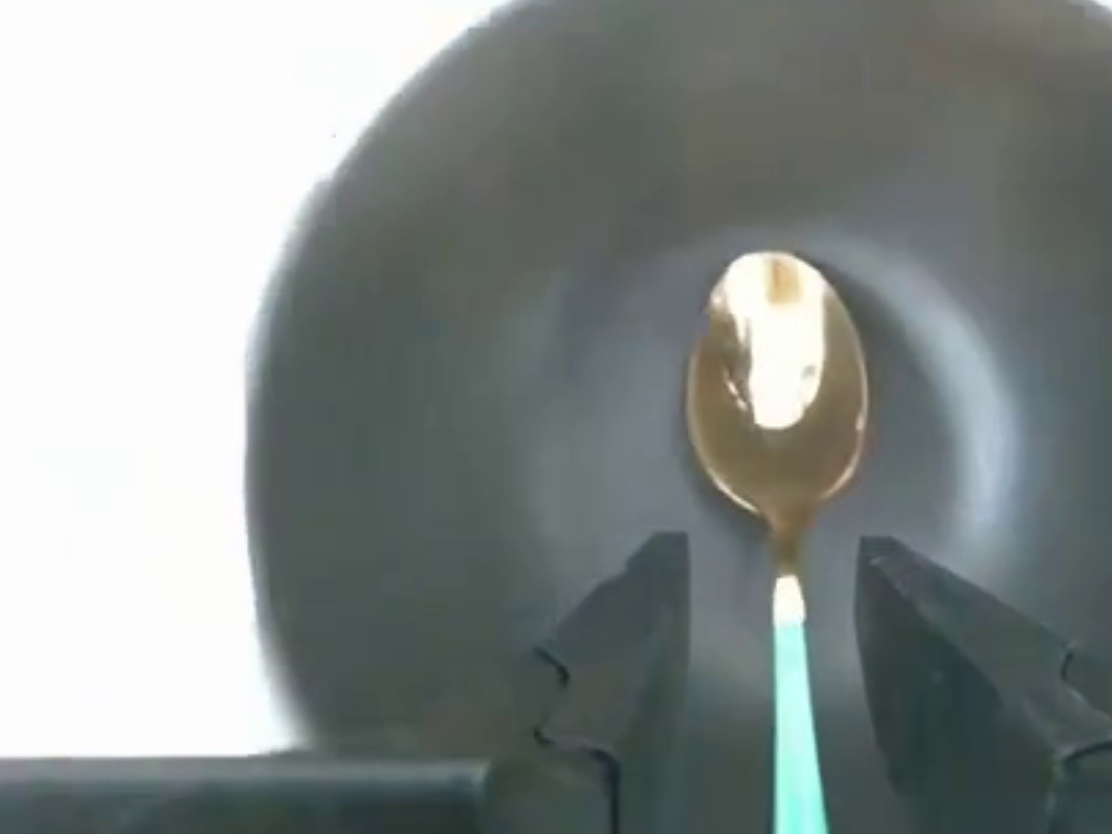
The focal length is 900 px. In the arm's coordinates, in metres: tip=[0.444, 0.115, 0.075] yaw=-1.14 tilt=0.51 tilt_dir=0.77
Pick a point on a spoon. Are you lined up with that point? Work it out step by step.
Spoon: at (807, 455)
Spot straight below the gripper: (804, 553)
Error right in the picture: about 0.001 m
Error up in the picture: about 0.017 m
Picture right, in the arm's axes = (cos(yaw), sin(yaw)) = (cos(-1.14), sin(-1.14)) = (0.418, -0.909)
Picture up, in the arm's axes = (-sin(yaw), cos(yaw)) = (0.909, 0.418)
Move = error right * picture right + error up * picture up = 0.001 * (0.418, -0.909) + 0.017 * (0.909, 0.418) = (0.016, 0.006) m
Goal = tip + move = (0.444, 0.115) + (0.016, 0.006) = (0.460, 0.121) m
Length of the move = sqrt(0.016^2 + 0.006^2) = 0.017 m
Lined up (within 0.02 m)? 0.017 < 0.02, so yes
